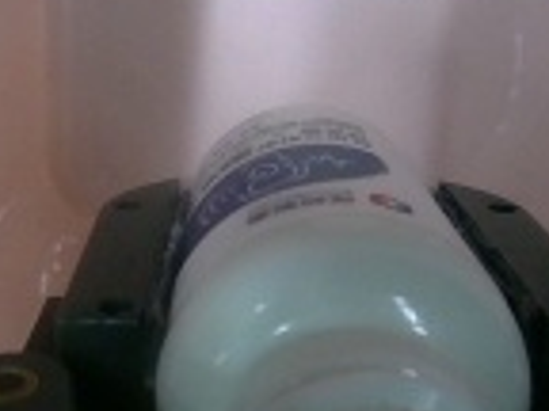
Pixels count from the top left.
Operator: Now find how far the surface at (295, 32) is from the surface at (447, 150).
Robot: 4.7 centimeters.
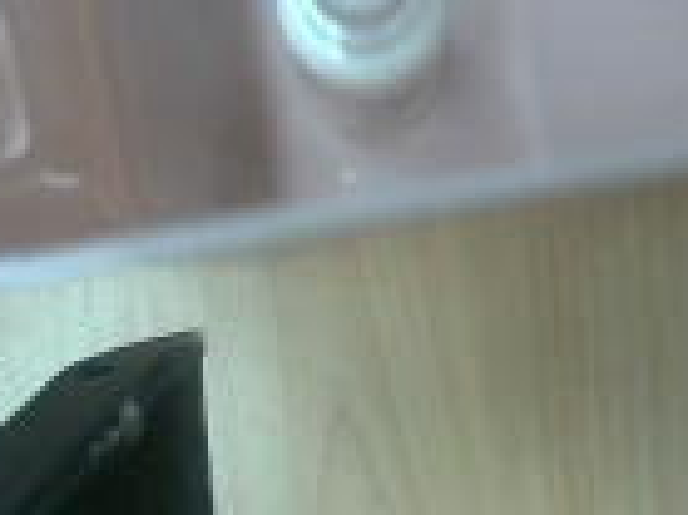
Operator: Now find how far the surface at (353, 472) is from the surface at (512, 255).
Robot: 6.2 centimeters.
